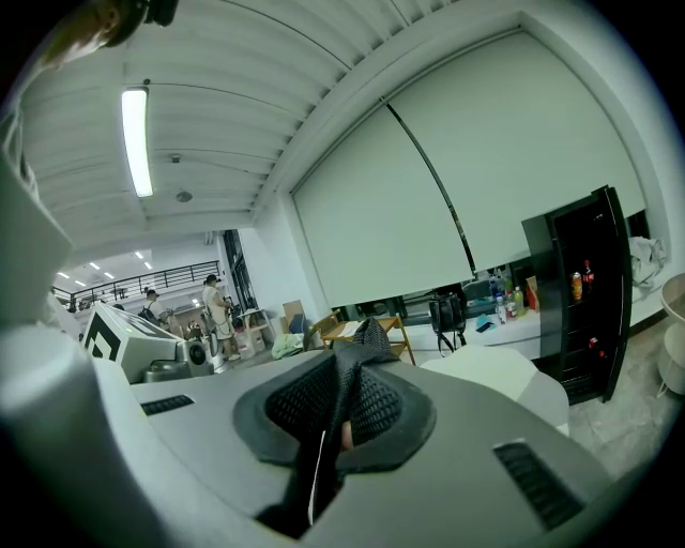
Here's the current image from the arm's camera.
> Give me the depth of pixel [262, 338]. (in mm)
2683 mm.
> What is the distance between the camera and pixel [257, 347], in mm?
2447 mm.
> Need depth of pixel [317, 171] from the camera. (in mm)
1780 mm.
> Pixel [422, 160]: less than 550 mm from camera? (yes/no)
No.
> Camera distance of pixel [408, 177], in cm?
115.0 cm.
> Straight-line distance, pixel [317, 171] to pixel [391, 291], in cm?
161.3 cm.
